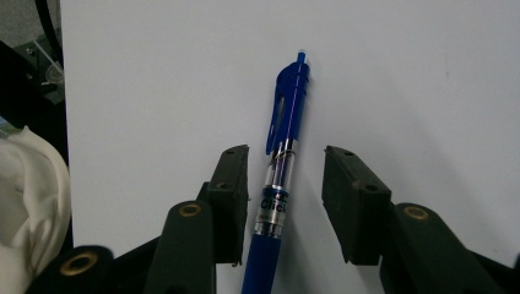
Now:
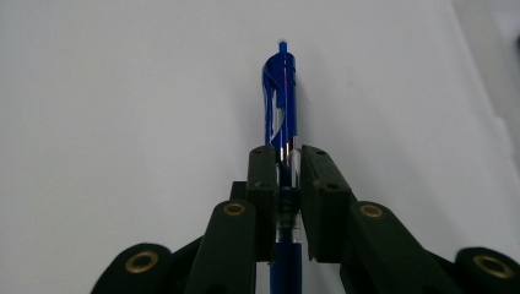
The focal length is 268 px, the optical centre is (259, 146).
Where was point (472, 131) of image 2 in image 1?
out of view
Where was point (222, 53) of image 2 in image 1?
[300, 41]
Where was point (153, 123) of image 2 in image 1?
[232, 113]
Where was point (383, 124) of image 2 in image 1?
[494, 114]
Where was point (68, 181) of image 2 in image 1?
[148, 172]
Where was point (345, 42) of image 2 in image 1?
[437, 25]
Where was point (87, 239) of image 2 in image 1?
hidden
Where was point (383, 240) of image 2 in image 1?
on the gripper
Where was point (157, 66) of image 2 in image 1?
[232, 56]
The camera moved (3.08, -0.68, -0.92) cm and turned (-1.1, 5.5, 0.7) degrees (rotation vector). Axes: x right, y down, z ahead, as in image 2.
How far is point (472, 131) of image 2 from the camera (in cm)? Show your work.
In image 1: out of view, so can't triangulate
Estimated depth ≈ 13.9 cm
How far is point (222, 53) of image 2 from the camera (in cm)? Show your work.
In image 1: (300, 41)
Lens distortion: small
Without the rotation = (300, 41) rotated by (1.1, -5.5, -0.7) degrees = (273, 36)
Shift in x = 273 - 222 = 51 px
Pixels from centre = 273 - 259 = 14 px
Depth = (focal length * move right - pixels from centre * move ahead) / shift = (268 * 3.08 - 14 * (-0.92)) / 51 = (825.44 - (-12.88)) / 51 = 838.32 / 51 = 16.4 cm
